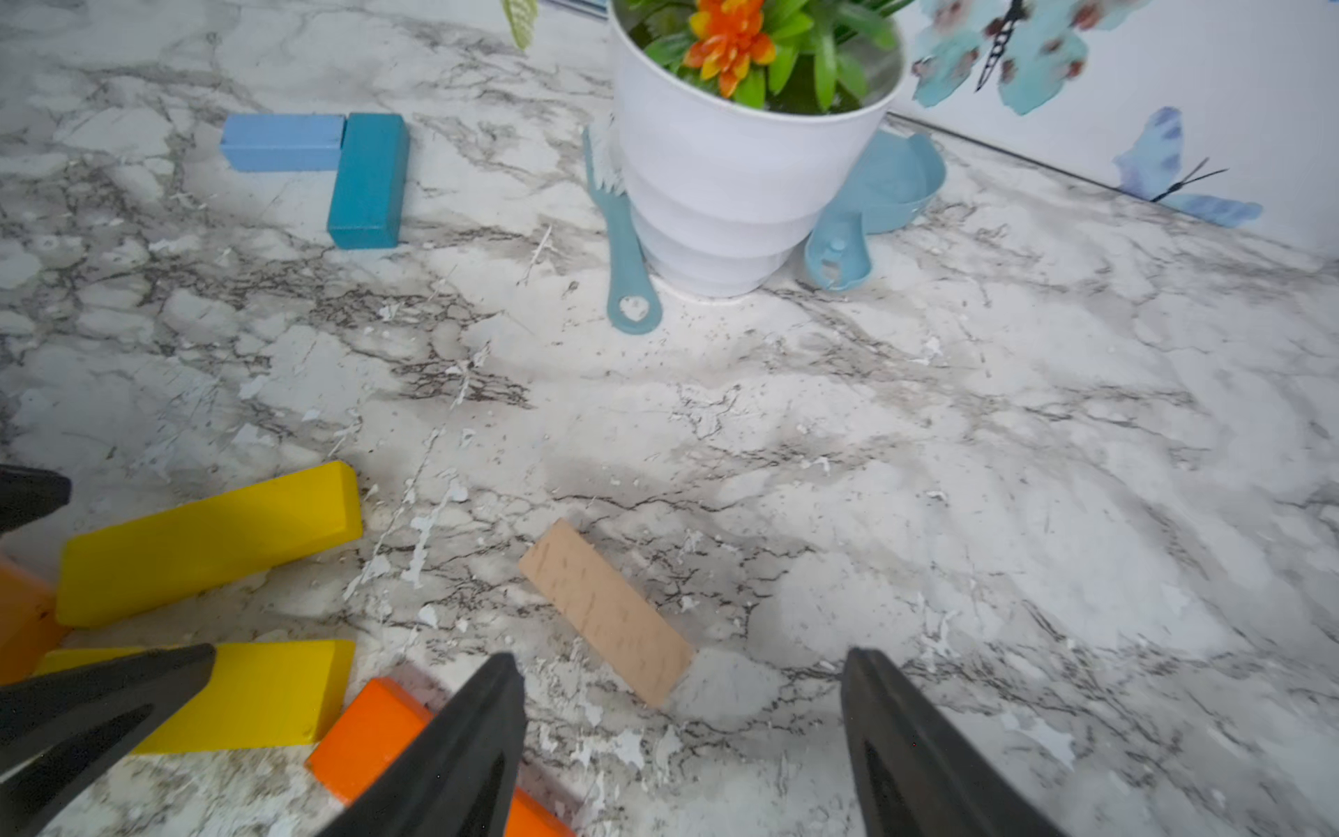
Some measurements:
How long does the wood block seen at (574,577) measure from end to end? A rough figure will do. Tell me briefly.
Answer:
close to 74 millimetres
